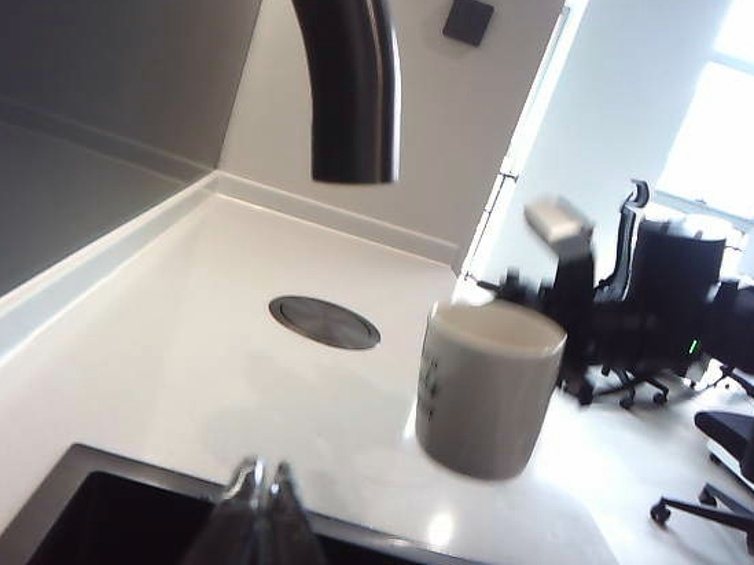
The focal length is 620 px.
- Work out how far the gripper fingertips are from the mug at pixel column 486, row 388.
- 30.3 centimeters
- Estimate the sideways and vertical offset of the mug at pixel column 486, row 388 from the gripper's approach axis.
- 10.2 centimeters right; 18.2 centimeters down
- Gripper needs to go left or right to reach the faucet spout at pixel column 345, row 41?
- right
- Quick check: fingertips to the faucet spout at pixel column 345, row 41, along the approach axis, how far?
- 8.5 centimeters
